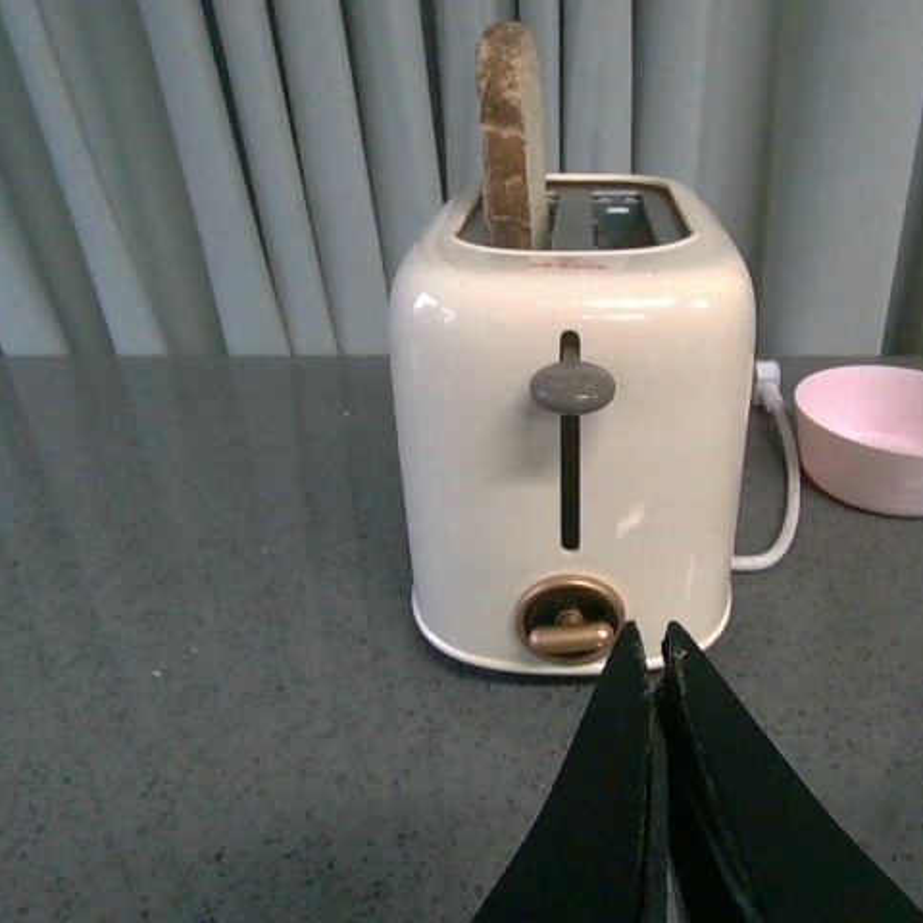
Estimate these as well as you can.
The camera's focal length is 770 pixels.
Operator: Hey, how wide's the toaster at column 573, row 375? Answer in a sentence.
Robot: Width-wise, the toaster at column 573, row 375 comes in at 11.6 centimeters.
